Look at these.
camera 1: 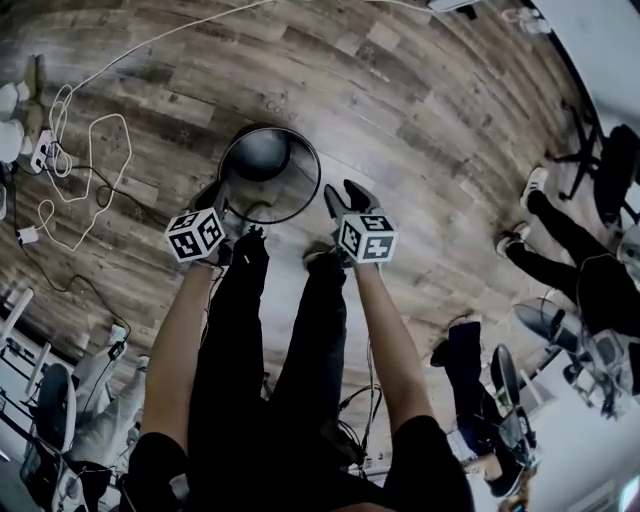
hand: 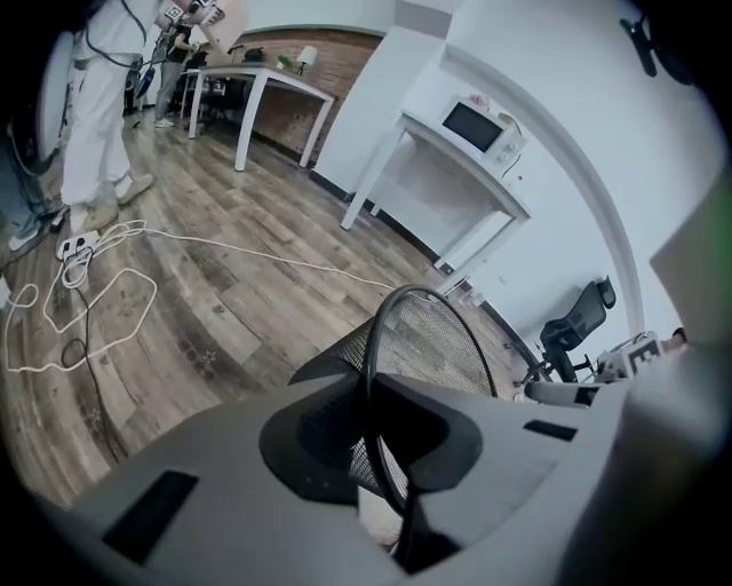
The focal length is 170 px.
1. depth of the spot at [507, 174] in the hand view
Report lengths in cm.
87.2 cm
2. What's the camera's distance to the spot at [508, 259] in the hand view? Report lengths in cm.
117.8 cm
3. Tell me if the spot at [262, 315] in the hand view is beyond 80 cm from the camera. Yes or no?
no
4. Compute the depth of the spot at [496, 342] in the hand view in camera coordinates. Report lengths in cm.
125.2 cm
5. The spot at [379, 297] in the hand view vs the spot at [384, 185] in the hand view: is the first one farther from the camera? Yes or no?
no
